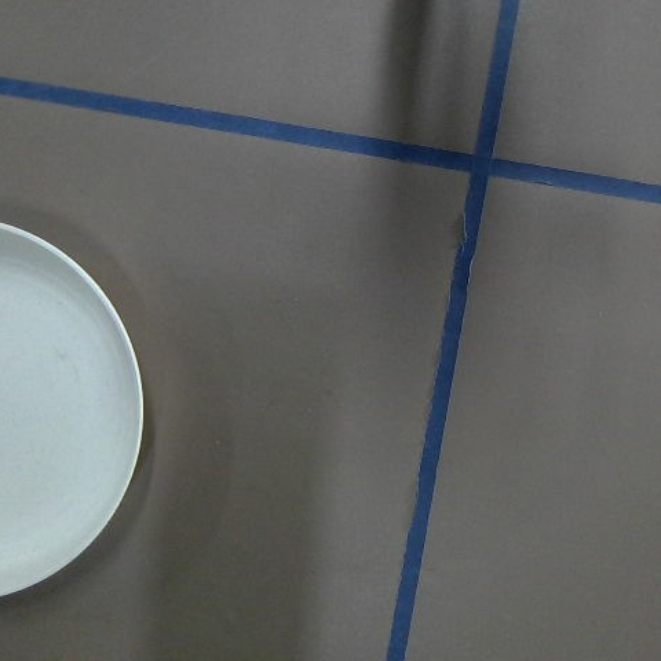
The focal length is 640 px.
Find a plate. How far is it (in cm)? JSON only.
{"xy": [44, 375], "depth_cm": 35.3}
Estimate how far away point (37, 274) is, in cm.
34.8
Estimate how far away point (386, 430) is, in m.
0.35
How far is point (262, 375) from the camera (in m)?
0.35
